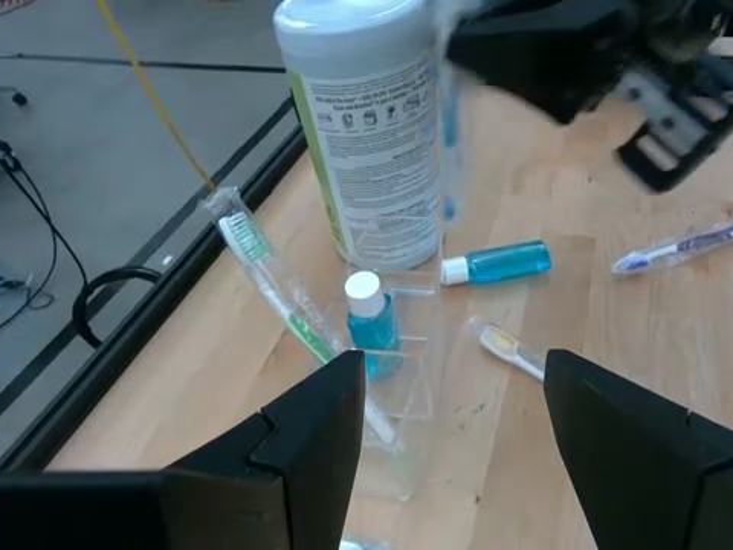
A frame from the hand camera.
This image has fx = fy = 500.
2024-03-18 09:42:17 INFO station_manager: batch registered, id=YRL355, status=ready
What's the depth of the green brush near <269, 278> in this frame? Its depth is about 27.3 centimeters.
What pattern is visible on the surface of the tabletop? Wood grain in strips
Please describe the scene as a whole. A pair of black gripper fingers reaches over a light-coloured table on which toothbrushes and two small bottles of blue liquid with white caps are placed around a clear plastic organiser. A large white canister stands behind the organiser, and another black mechanical device is visible at the upper right. Beyond the edge of the table, black cables lie on a grey floor.
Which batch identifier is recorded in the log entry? YRL355
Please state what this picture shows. The picture shows black gripper fingers above a table holding wrapped toothbrushes, small bottles of blue liquid, a clear plastic organiser and a large white canister.
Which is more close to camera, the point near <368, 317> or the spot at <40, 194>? Going with the point near <368, 317>.
